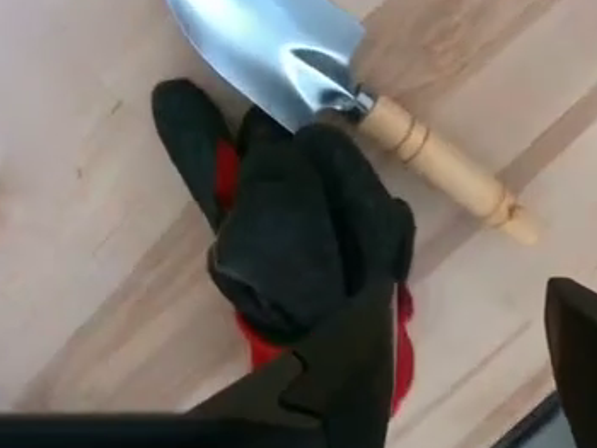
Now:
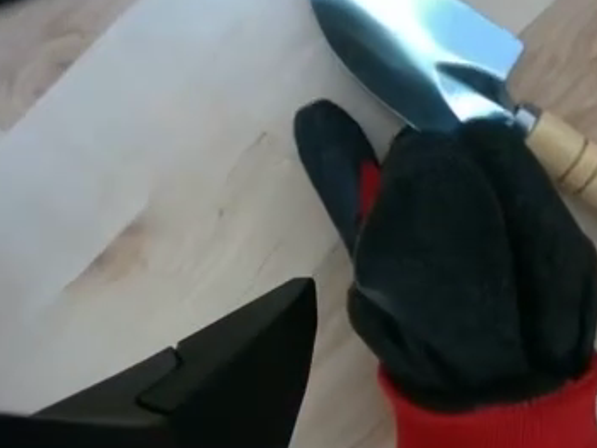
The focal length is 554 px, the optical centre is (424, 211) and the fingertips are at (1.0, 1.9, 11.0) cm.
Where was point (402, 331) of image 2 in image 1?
[256, 293]
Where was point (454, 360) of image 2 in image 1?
[293, 312]
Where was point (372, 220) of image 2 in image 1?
[233, 217]
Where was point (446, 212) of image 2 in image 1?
[290, 207]
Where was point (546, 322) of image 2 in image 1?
[366, 278]
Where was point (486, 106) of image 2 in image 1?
[331, 88]
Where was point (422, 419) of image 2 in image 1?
[266, 349]
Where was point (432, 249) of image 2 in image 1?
[278, 236]
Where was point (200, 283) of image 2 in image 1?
[61, 238]
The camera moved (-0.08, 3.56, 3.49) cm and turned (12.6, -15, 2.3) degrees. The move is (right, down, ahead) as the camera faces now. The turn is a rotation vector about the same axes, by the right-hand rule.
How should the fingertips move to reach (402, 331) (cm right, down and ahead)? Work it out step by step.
Match in image 1: (256, 293)
Lens distortion: small
Without the rotation = (256, 293) rotated by (-12.6, 15, -2.3) degrees = (407, 422)
Disparity in y = 422 - 331 = 91 px
Pixels from centre = 422 - 211 = 211 px
Depth = (focal length * move down - pixels from centre * move ahead) / disparity = (554 * 3.56 - 211 * 3.49) / 91 = (1972.24 - 736.39) / 91 = 1235.85 / 91 = 13.6 cm
Right of the camera = (x - centre x) * depth / focal length = (402 - 424) * 13.6 / 554 = -0.5 cm
Down from the camera = (y - centre y) * depth / focal length = (331 - 211) * 13.6 / 554 = 2.9 cm
Offset = (right, down, depth) - fingertips = (-0.5, 2.9, 13.6) - (1.0, 1.9, 11.0) = (-1.5, 1.0, 2.6) cm
Is that point where the fingertips would close? no
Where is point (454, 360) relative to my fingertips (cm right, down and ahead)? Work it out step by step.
Match in image 1: (293, 312)
Lens distortion: small
Without the rotation = (293, 312) rotated by (-12.6, 15, -2.3) degrees = (444, 444)
Disparity in y = 444 - 360 = 84 px
Pixels from centre = 444 - 211 = 233 px
Depth = (focal length * move down - pixels from centre * move ahead) / disparity = (554 * 3.56 - 233 * 3.49) / 84 = (1972.24 - 813.17) / 84 = 1159.07 / 84 = 13.8 cm
Right of the camera = (x - centre x) * depth / focal length = (454 - 424) * 13.8 / 554 = 0.7 cm
Down from the camera = (y - centre y) * depth / focal length = (360 - 211) * 13.8 / 554 = 3.7 cm
Offset = (right, down, depth) - fingertips = (0.7, 3.7, 13.8) - (1.0, 1.9, 11.0) = (-0.3, 1.8, 2.8) cm
Is that point where the fingertips would close? no
